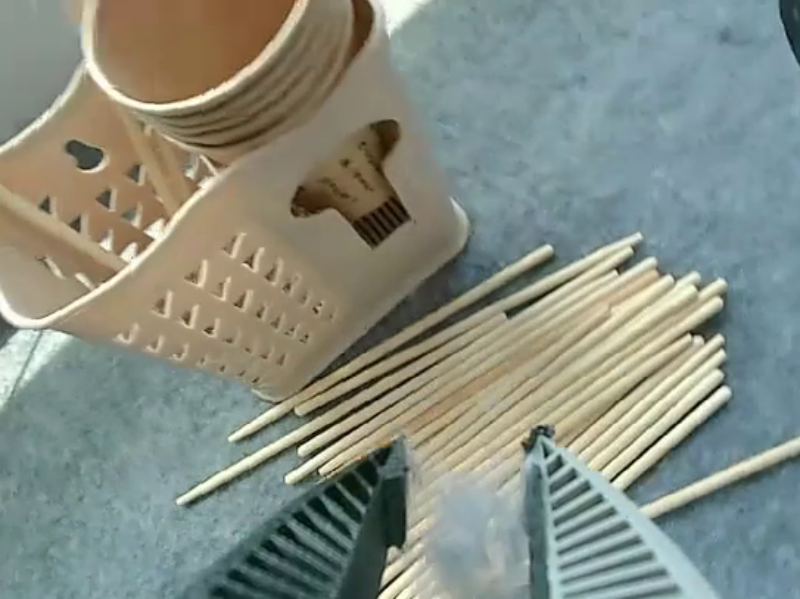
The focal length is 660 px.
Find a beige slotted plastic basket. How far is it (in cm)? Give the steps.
Position in the image: (246, 290)
Endpoints: (0, 308), (425, 136)
Size in the image = √((425 − 0)² + (308 − 136)²) = 458 px
Physical size ≈ 15.3 cm
Distance = focal length × physical size ÷ size in the image = 660 × 15.3 ÷ 458 = 22.0 cm
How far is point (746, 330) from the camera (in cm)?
30.1
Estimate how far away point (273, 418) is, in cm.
35.2
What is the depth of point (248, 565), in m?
0.095
